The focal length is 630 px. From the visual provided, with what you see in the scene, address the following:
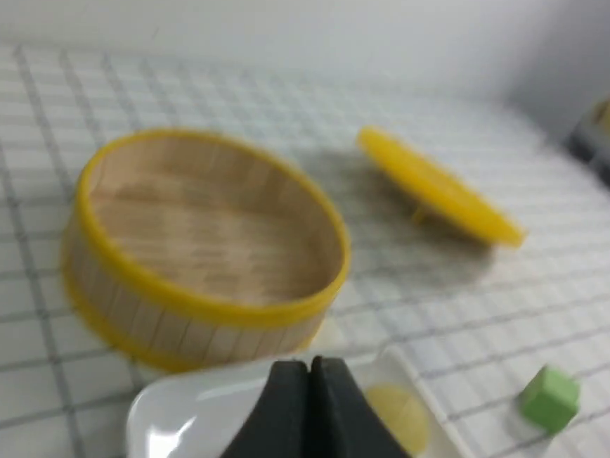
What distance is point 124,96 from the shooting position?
737mm

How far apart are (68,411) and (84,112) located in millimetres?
380

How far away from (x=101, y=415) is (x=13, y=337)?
0.082m

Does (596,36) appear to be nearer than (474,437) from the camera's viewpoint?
No

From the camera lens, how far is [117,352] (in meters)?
0.437

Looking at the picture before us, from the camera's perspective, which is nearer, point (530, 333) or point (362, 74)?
point (530, 333)

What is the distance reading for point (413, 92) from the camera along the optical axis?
1.152m

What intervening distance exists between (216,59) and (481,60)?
0.529 meters

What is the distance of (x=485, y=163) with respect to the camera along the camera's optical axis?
40.03 inches

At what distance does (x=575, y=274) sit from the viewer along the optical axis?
2.717 ft

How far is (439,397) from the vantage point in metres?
0.547

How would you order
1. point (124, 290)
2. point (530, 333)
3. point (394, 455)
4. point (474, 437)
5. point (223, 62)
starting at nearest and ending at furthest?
point (394, 455) → point (124, 290) → point (474, 437) → point (530, 333) → point (223, 62)

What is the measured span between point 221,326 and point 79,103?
37.8cm

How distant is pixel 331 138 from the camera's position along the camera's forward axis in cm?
85.9

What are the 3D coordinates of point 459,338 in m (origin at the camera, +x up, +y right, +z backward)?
(-0.106, 0.150, -0.622)

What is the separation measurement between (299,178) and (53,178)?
21.9cm

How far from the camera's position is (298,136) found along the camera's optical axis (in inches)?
32.59

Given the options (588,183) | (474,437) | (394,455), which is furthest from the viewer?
(588,183)

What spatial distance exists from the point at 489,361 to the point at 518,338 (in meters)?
0.066

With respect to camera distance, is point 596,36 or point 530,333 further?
point 596,36

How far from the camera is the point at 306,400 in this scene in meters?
0.101

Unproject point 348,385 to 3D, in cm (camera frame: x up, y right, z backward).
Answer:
(-2.5, 0.7, -10.1)

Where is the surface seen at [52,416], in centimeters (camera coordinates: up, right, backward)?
(-11.5, -15.5, -38.3)
